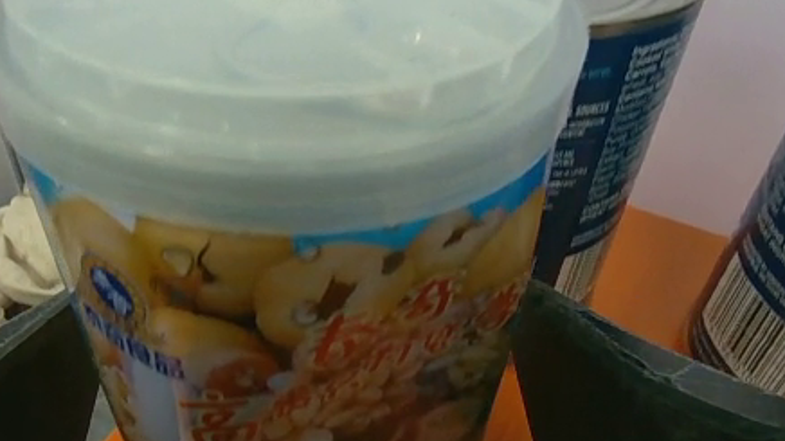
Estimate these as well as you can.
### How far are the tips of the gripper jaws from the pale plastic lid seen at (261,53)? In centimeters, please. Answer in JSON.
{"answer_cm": 9.2}

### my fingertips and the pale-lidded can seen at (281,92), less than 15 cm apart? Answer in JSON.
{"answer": true}

